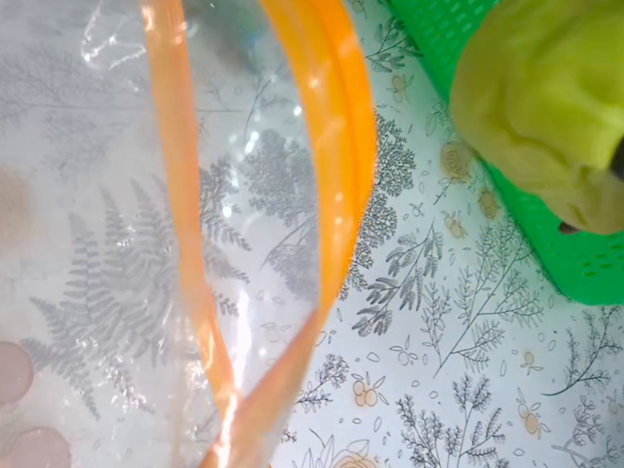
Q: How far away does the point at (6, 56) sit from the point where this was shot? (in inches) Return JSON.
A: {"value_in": 9.1}
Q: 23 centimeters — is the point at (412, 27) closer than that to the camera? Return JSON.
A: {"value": false}
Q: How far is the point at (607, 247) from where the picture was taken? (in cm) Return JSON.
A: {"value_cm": 41.0}
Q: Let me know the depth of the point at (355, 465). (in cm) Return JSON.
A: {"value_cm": 29.7}
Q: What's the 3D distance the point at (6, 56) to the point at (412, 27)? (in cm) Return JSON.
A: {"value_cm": 29.5}
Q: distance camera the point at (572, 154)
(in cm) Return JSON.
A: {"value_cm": 18.3}
